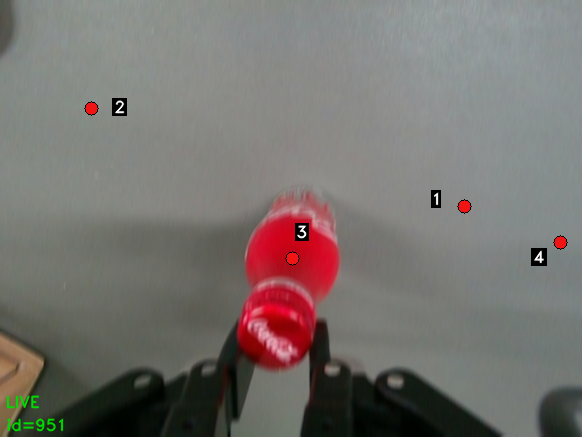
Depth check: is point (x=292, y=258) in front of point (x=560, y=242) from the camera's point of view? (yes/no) Yes
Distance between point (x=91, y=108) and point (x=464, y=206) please 31.6 centimetres
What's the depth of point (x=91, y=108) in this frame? 29.9 centimetres
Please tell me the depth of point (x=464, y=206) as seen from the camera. 29.3 centimetres
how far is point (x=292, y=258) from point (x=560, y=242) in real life 25.7 centimetres
